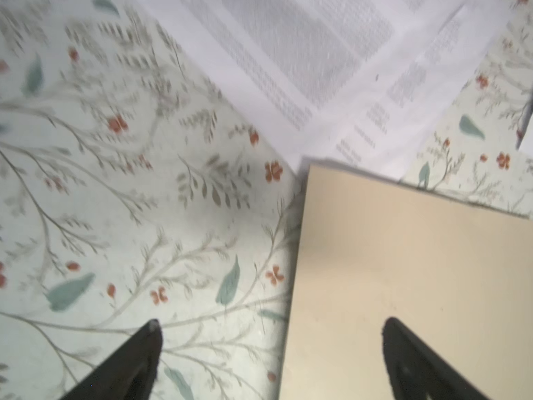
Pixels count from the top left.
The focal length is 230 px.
1. Which side of the tan folder @ (412, 255) is its far side from the gripper, left or right, as the camera sees it?
(1) left
(2) right
(2) right
2. Would shifting the gripper to the left, as the camera sees it, shrink its sideways misalignment with the tan folder @ (412, 255)?
(1) yes
(2) no
(2) no
